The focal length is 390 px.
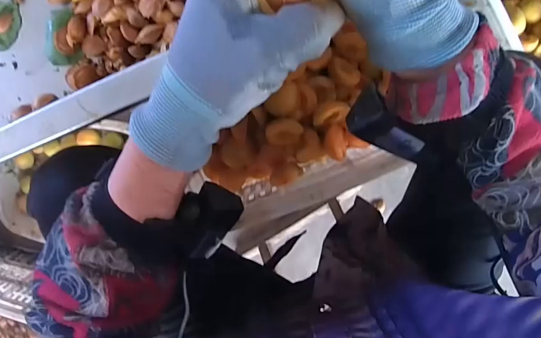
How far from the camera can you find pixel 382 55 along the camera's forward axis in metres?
0.195

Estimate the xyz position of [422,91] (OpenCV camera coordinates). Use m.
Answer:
(0.080, -0.038, 0.190)

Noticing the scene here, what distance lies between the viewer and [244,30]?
167mm

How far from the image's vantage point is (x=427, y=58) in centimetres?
18.2

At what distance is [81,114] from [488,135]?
0.903 ft

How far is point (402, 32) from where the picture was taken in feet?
0.577

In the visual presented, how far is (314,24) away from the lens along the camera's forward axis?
0.551 feet

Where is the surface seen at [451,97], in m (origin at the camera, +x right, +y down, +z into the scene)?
(0.093, -0.032, 0.181)

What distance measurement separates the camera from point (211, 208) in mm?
272

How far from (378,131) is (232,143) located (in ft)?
1.087

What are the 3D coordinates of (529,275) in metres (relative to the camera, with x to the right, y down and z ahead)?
(0.165, 0.080, 0.206)

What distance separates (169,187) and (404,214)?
29.4cm

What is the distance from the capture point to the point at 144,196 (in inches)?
8.52

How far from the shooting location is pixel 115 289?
0.740ft

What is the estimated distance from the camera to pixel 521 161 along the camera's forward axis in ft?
0.682
